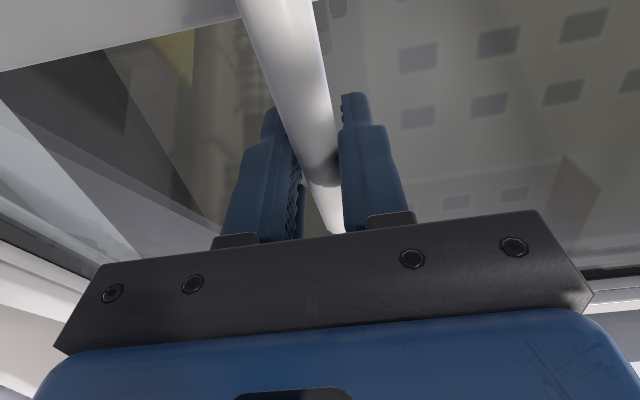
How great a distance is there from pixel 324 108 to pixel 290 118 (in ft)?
0.035

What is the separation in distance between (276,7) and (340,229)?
0.110 meters

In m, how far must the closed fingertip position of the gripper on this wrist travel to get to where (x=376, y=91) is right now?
2.043

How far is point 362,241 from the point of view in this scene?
0.067 m

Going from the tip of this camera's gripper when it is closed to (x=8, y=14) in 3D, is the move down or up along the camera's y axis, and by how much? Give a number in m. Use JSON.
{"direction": "up", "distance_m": 0.034}

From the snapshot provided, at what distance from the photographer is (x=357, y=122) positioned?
0.119m

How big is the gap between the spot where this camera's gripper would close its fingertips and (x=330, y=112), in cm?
4.4

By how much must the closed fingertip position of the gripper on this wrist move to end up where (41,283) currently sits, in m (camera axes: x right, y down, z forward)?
(-0.299, 0.122, 0.209)

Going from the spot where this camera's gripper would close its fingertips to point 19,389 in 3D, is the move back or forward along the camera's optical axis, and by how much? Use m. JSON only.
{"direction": "forward", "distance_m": 0.277}

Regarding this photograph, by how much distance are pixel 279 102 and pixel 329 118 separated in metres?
0.017

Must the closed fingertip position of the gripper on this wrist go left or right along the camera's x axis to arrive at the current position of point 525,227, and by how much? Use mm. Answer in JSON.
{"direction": "right", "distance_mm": 38}

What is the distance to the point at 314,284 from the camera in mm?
62

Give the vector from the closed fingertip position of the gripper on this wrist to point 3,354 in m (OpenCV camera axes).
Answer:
(-0.381, 0.218, 0.252)

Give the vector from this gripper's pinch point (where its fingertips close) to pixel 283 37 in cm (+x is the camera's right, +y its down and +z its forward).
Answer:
(-0.9, -0.6, -7.0)

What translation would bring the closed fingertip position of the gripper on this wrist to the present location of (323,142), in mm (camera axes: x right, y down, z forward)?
(1, 14, -40)

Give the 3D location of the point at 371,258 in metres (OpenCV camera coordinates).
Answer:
(0.010, 0.011, 0.063)

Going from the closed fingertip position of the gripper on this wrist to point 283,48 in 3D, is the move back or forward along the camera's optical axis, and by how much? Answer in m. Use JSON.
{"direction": "back", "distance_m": 0.068}

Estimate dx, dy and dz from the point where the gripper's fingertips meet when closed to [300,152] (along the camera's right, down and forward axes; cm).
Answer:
(-0.7, 1.6, -3.6)

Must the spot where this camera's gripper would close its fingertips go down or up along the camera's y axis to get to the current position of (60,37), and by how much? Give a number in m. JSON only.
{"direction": "up", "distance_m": 0.030}

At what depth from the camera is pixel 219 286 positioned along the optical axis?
6.5cm
